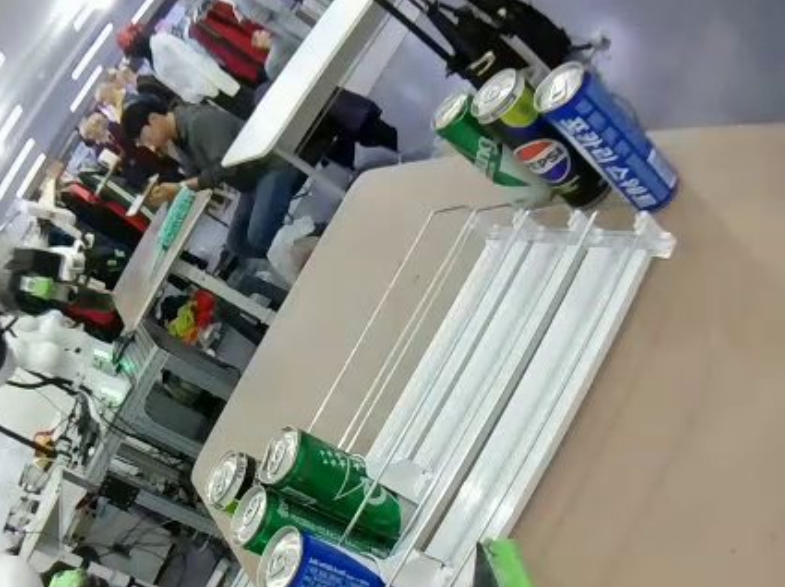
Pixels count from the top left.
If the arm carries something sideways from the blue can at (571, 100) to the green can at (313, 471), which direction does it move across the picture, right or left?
left
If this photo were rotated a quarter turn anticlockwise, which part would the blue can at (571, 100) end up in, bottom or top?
top
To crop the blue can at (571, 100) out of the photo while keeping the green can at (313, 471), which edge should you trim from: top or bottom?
top
